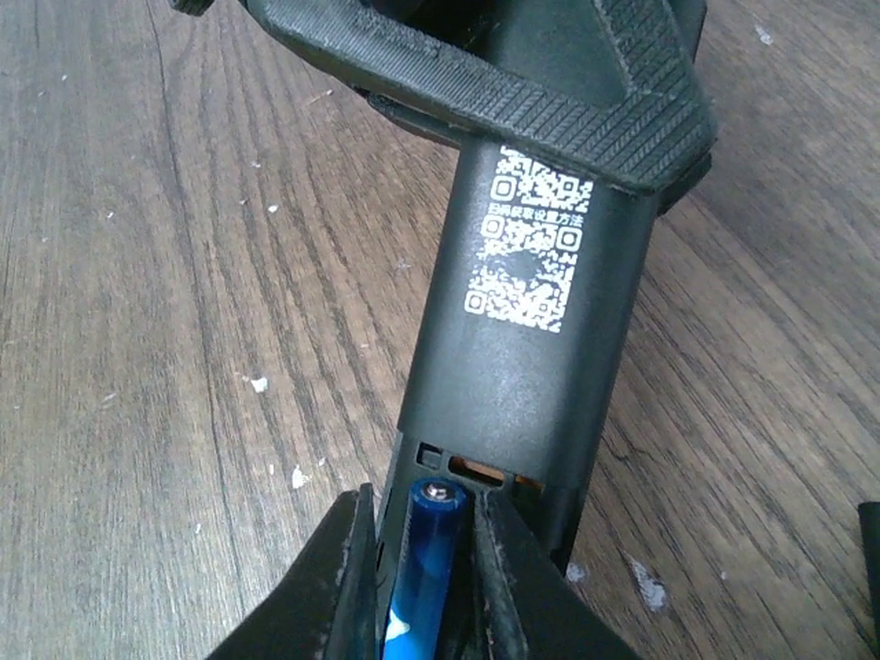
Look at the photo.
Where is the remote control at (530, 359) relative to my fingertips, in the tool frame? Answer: Right 1.5 cm, up 2.5 cm, forward 1.5 cm.
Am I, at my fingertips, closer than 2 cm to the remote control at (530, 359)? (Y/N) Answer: N.
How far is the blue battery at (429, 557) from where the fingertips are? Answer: 0.6 cm.
